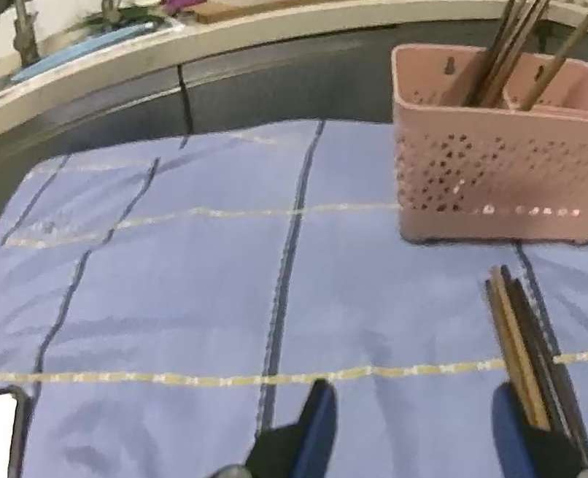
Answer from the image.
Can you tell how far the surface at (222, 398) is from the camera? About 23.0 cm
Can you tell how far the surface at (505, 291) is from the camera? About 25.5 cm
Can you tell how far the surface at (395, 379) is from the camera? About 22.5 cm
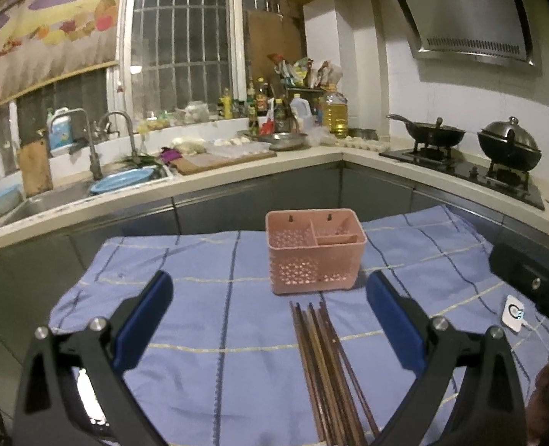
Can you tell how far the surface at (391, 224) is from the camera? About 61.0 cm
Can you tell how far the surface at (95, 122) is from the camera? About 82.5 cm
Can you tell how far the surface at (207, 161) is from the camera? About 84.7 cm
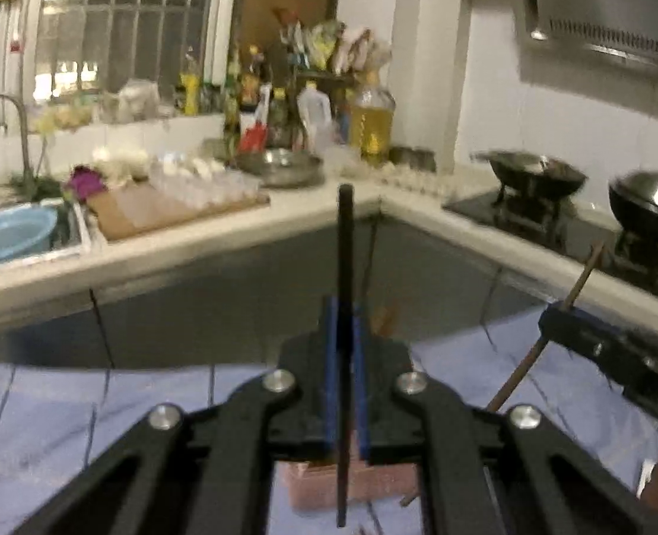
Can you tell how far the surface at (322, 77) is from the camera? About 111.8 cm
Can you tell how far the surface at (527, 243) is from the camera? About 77.1 cm
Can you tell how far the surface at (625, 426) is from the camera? About 41.4 cm
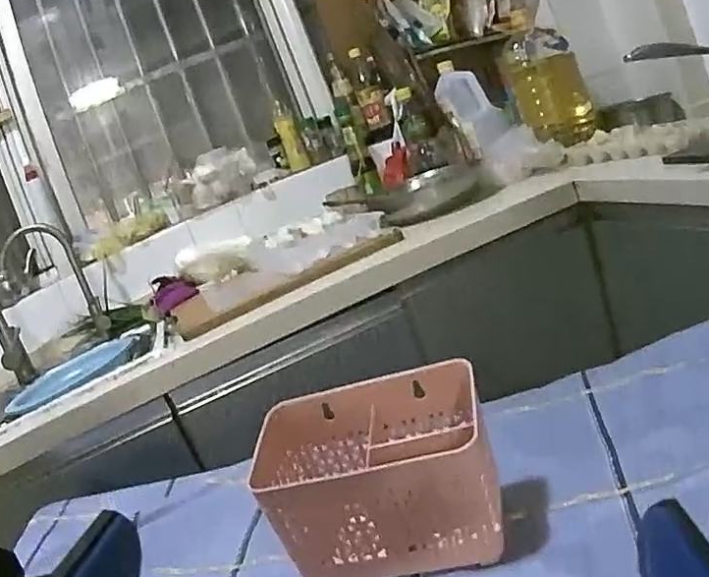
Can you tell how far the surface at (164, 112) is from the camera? About 151.5 cm
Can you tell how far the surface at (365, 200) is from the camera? About 119.3 cm
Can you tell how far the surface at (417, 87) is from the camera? About 129.1 cm
